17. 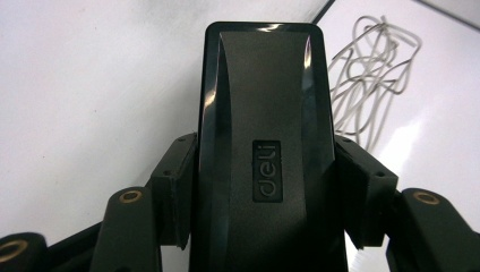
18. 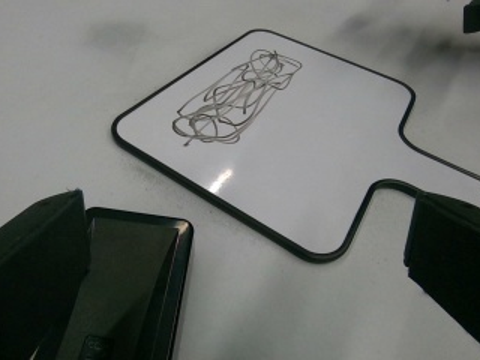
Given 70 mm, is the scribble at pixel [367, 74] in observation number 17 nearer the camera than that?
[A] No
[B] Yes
[A] No
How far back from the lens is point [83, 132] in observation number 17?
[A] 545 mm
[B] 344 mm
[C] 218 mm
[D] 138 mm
[D] 138 mm
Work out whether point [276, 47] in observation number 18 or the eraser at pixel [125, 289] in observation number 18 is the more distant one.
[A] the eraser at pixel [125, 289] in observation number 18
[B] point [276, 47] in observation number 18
[B] point [276, 47] in observation number 18
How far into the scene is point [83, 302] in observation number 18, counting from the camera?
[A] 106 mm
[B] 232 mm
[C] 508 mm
[A] 106 mm
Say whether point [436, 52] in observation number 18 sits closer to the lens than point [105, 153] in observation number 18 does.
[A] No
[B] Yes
[A] No
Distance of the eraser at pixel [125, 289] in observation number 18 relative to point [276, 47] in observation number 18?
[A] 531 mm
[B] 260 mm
[B] 260 mm
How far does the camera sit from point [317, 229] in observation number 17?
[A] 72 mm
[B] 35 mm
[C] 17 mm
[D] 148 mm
[A] 72 mm
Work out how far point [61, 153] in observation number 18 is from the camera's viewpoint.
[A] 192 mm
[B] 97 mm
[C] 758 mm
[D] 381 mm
[A] 192 mm
